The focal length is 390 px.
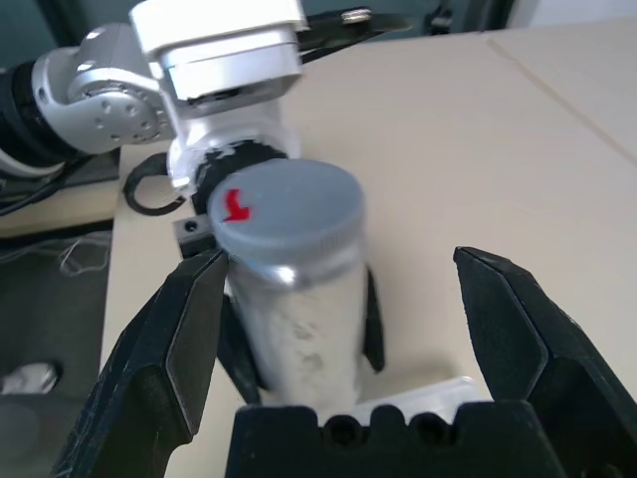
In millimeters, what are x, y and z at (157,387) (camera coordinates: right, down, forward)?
(-31, 31, 80)

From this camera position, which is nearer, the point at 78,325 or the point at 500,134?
the point at 500,134

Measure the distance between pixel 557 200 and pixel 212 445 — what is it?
40.3 centimetres

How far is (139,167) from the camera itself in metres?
0.41

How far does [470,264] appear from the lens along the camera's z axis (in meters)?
0.11

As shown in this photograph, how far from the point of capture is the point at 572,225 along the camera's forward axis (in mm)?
386

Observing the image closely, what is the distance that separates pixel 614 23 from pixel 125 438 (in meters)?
1.07

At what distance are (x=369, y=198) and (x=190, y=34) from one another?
0.30 metres

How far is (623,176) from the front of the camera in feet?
1.44

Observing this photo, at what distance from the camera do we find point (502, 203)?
407mm

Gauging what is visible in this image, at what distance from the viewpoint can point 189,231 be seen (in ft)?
0.57

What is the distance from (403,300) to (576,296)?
0.15 metres

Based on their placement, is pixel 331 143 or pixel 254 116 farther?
pixel 331 143

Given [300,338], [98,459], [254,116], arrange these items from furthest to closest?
[254,116] → [300,338] → [98,459]

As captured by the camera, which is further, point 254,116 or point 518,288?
point 254,116

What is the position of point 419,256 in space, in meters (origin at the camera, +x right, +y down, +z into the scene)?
(0.100, 0.016, 0.359)

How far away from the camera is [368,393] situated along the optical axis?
0.886 ft

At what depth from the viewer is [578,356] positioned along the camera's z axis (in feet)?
0.24

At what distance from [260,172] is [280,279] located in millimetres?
43

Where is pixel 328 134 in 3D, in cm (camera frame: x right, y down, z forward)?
(2.4, -13.2, 49.9)

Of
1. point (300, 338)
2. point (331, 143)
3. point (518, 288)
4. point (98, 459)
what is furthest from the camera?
point (331, 143)

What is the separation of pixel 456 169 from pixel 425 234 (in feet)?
0.38

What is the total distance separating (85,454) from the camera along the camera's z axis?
0.06 m
